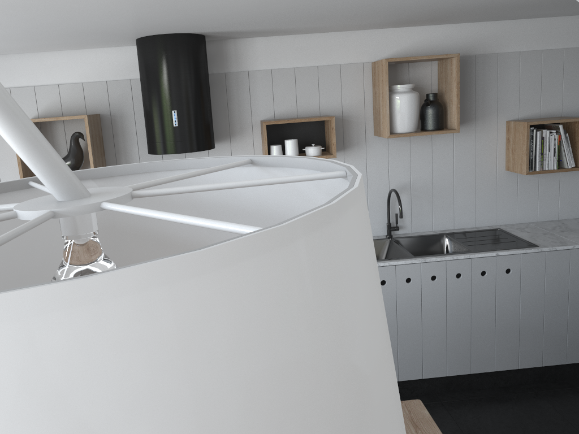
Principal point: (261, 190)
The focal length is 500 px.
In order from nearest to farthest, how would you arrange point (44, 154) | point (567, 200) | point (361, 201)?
point (361, 201)
point (44, 154)
point (567, 200)

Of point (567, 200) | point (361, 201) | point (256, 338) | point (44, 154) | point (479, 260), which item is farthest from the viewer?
point (567, 200)

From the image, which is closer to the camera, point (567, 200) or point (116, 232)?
point (116, 232)

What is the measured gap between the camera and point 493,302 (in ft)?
9.95

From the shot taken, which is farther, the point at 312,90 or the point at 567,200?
the point at 567,200

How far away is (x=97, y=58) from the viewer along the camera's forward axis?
3.21 m

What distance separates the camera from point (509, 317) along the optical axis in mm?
3058

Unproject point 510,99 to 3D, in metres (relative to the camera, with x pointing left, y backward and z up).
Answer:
(-1.70, -3.41, 0.62)

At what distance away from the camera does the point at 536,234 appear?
327cm

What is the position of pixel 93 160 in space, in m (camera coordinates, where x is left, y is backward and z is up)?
(1.01, -3.02, 0.18)

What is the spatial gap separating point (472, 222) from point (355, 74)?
1.35 m

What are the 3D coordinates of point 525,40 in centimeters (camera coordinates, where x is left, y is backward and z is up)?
(-177, -335, 100)

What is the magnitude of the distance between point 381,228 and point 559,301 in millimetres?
1154

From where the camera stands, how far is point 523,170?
10.7 feet

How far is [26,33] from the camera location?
8.05 ft

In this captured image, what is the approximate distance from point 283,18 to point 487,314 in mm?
2128

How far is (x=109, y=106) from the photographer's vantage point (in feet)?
10.7

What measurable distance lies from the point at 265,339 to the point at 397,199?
341 centimetres

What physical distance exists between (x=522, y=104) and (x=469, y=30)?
632 millimetres

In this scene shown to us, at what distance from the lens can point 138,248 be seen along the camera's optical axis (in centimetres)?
57

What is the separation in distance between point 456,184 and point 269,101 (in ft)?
4.67

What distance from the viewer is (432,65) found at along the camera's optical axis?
333 centimetres

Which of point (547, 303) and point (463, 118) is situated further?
point (463, 118)
